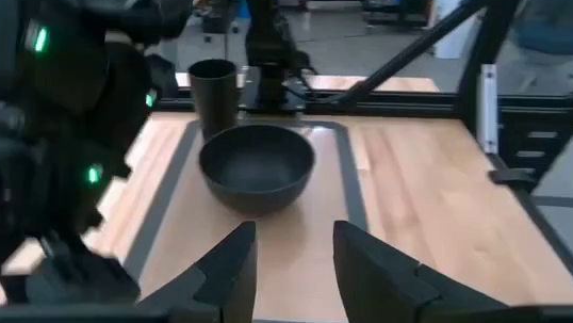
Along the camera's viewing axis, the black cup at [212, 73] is 21 inches out.
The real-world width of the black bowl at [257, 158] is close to 6 inches.
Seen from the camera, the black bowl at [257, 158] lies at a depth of 20 inches.
